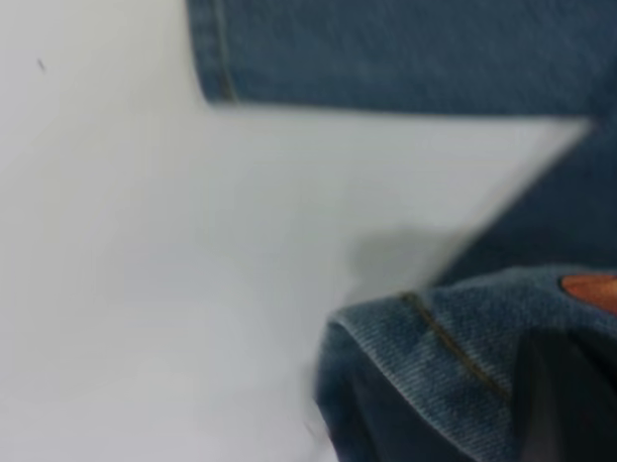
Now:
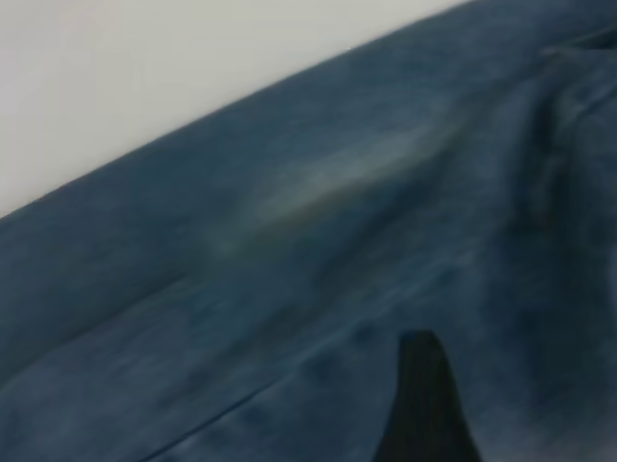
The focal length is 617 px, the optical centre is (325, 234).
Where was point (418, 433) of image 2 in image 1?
on the gripper
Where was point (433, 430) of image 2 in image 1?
on the gripper
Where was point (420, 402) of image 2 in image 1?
on the gripper
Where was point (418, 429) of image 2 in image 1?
on the gripper
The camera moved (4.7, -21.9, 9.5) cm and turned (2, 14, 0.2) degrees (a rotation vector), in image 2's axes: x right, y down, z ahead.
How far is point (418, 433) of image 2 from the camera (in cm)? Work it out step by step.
In image 1: it moves with the camera, so can't triangulate
Depth: about 9.2 cm
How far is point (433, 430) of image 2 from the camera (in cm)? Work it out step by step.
In image 1: it moves with the camera, so can't triangulate
Depth: about 9.2 cm
